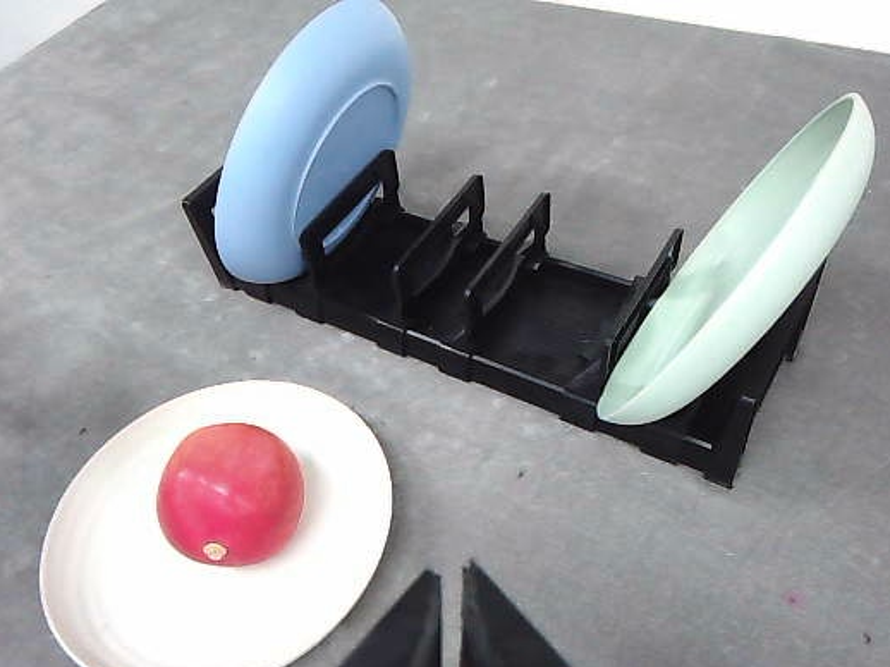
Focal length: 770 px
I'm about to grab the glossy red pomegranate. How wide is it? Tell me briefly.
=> In reality, the glossy red pomegranate is 76 millimetres wide.
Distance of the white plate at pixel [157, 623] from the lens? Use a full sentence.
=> The scene depth at the white plate at pixel [157, 623] is 430 millimetres.
